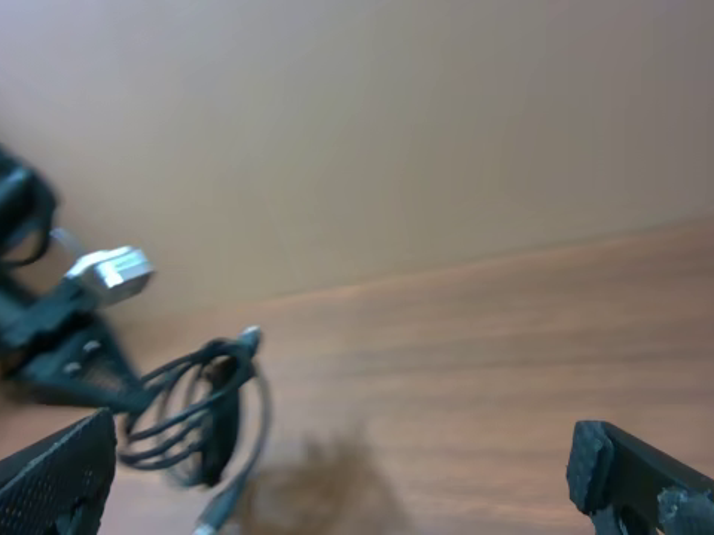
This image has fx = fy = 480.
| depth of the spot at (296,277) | 0.795 m |
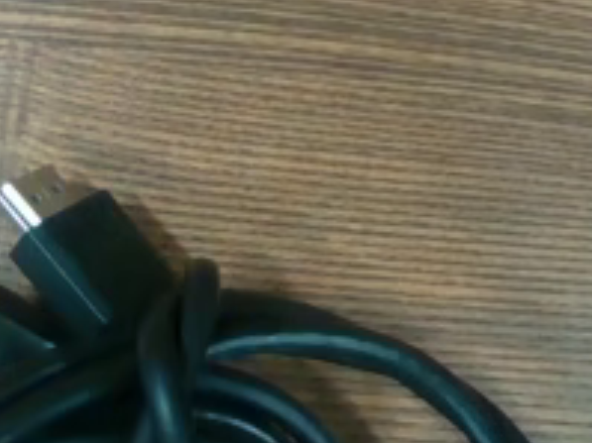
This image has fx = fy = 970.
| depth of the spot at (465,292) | 0.197 m |
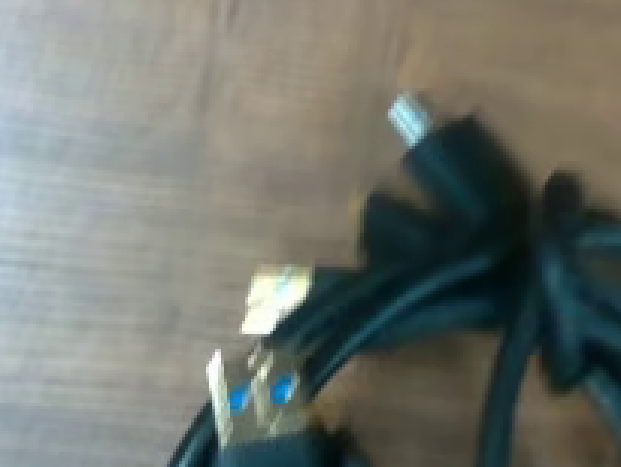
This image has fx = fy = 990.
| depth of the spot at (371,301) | 0.180 m |
